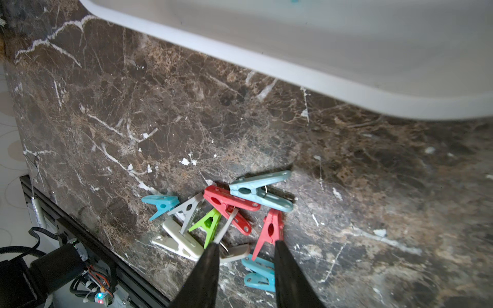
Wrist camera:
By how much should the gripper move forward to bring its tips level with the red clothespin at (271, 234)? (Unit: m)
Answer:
Close to 0.040 meters.
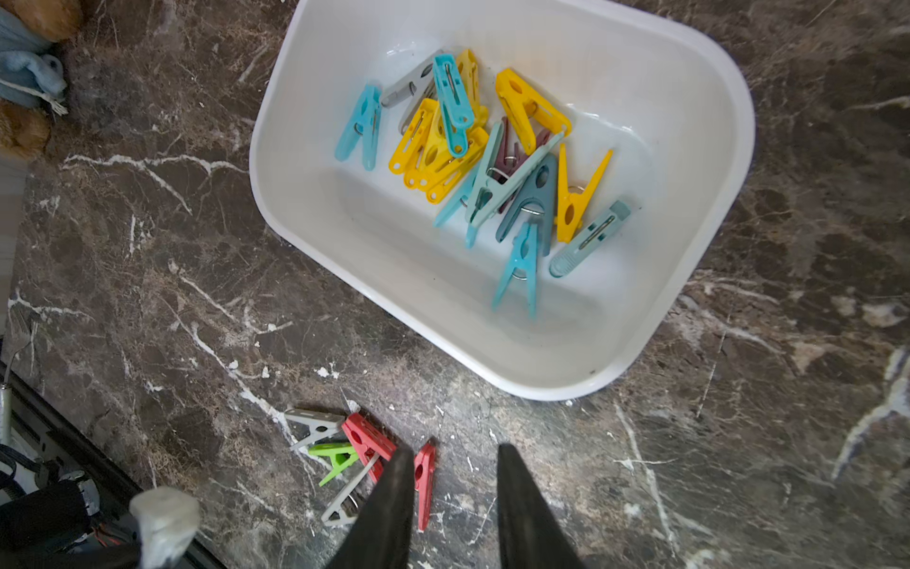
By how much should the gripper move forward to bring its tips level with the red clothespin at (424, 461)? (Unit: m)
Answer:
Close to 0.087 meters.
